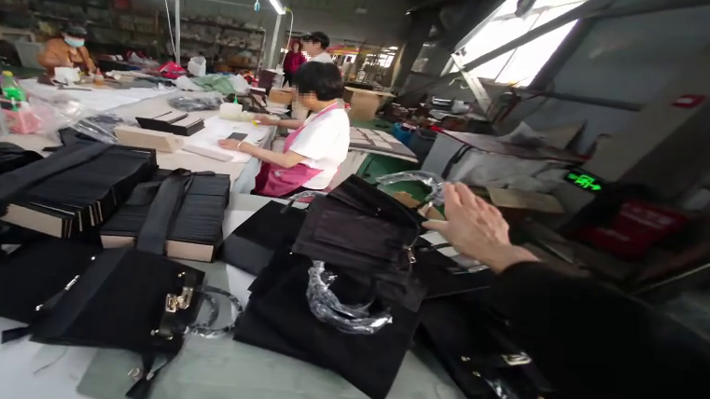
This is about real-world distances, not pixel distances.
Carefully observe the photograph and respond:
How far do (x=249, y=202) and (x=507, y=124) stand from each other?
493.7 centimetres

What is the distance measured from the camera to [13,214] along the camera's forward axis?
0.405 metres

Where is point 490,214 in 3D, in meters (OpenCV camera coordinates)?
(0.179, 0.022, 0.481)

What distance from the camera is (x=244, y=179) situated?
1.036 m

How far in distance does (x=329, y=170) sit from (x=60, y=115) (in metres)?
1.140

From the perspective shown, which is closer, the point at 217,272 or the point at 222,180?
the point at 217,272

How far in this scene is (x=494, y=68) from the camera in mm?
6330

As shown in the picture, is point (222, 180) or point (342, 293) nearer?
point (342, 293)

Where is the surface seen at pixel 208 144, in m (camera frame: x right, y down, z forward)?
(-0.651, -0.326, 1.169)

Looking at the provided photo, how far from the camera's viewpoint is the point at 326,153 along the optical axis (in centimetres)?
128.3

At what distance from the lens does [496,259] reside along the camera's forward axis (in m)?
0.398

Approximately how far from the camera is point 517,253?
16.20 inches

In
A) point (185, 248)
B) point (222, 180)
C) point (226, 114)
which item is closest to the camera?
point (185, 248)

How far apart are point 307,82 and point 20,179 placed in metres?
0.998

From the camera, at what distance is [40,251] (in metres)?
0.455

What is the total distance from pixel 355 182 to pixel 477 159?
2.900 meters

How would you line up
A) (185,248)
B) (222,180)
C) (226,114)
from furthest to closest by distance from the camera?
(226,114) > (222,180) > (185,248)

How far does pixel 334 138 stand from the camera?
125.6 cm

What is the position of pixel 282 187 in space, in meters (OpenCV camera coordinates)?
(-0.361, -0.082, 1.419)

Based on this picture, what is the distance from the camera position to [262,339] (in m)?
0.483

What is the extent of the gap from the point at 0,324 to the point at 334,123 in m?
1.232

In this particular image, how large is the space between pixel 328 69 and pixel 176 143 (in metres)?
0.768
